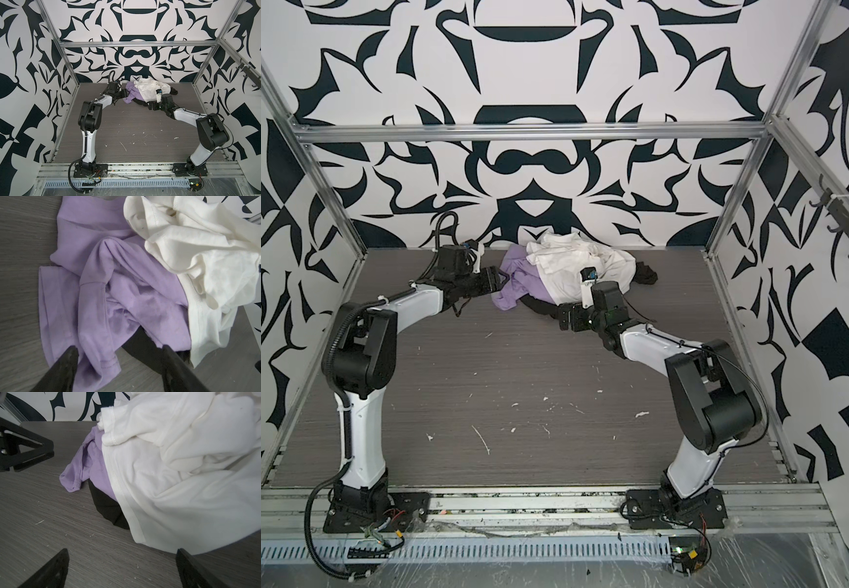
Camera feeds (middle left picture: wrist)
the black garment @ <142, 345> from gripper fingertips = 3.8 inches
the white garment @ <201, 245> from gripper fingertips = 6.3 inches
